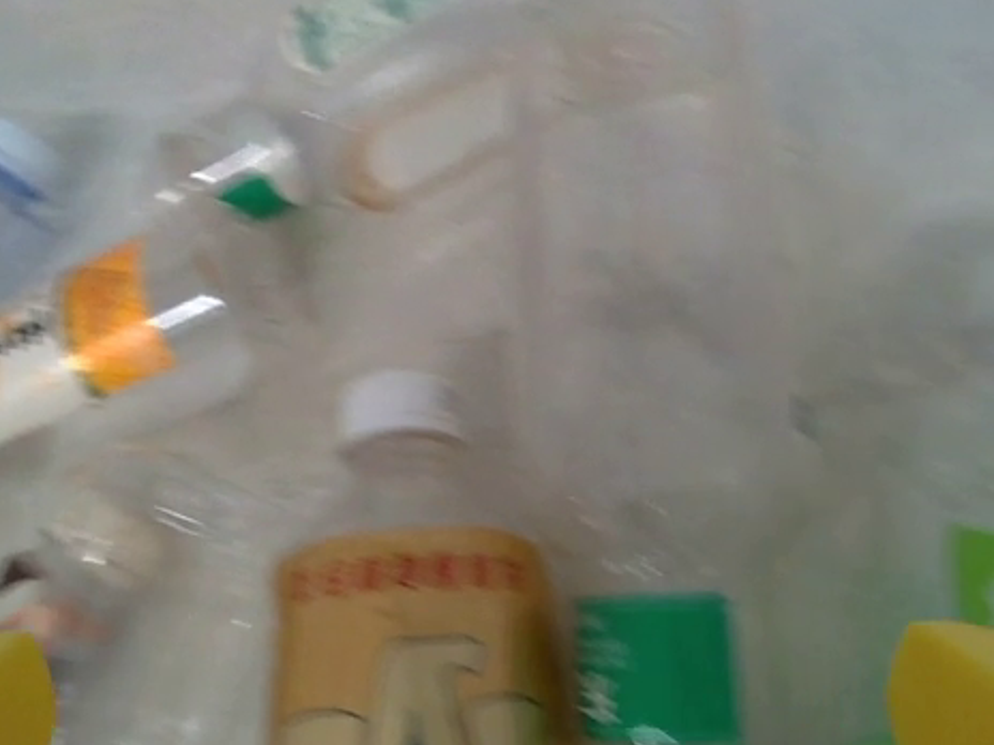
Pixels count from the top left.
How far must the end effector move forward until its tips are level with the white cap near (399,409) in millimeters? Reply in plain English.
It's 108 millimeters.
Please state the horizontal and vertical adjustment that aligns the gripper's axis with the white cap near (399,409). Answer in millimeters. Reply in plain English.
The gripper should go 15 millimeters to the left and 29 millimeters down.
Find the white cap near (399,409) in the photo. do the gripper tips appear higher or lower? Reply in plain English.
In the photo, the gripper tips appear lower than the white cap near (399,409).
